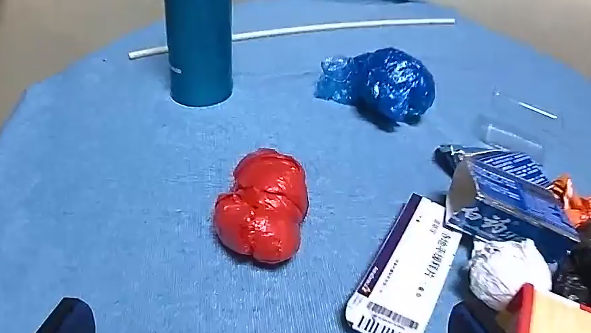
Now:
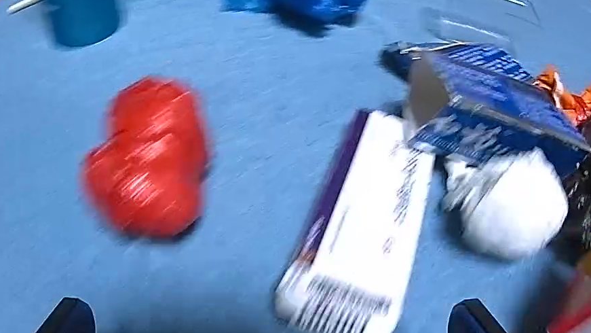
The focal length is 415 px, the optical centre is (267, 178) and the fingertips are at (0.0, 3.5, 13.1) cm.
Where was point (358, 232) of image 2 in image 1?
[401, 279]
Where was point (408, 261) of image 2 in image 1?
[433, 303]
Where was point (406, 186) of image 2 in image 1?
[438, 253]
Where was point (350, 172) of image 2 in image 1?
[401, 239]
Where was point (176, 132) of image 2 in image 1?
[287, 194]
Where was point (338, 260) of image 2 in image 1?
[386, 296]
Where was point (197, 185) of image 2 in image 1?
[296, 233]
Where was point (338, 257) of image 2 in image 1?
[386, 293]
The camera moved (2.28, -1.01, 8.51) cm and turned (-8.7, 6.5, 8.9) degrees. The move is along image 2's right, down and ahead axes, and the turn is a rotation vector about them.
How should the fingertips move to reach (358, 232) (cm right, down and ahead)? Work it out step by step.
Same point in image 1: (401, 279)
Lens distortion: too large to triangulate
Depth ~ 16.3 cm
Right of the camera = (x - centre x) * depth / focal length = (358 - 267) * 16.3 / 415 = 3.6 cm
Down from the camera = (y - centre y) * depth / focal length = (232 - 178) * 16.3 / 415 = 2.1 cm
From the fingertips = (right, down, depth) - fingertips = (3.6, 2.1, 16.3) - (0.0, 3.5, 13.1) = (3.6, -1.4, 3.2) cm
Between the fingers? no
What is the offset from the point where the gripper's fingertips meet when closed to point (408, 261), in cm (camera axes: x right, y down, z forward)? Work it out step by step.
Same point in image 1: (433, 303)
Lens distortion: too large to triangulate
Depth ~ 15.5 cm
Right of the camera ~ 5.6 cm
Down from the camera ~ 3.3 cm
From the fingertips = (right, down, depth) - fingertips = (5.6, 3.3, 15.5) - (0.0, 3.5, 13.1) = (5.6, -0.2, 2.4) cm
Between the fingers? no
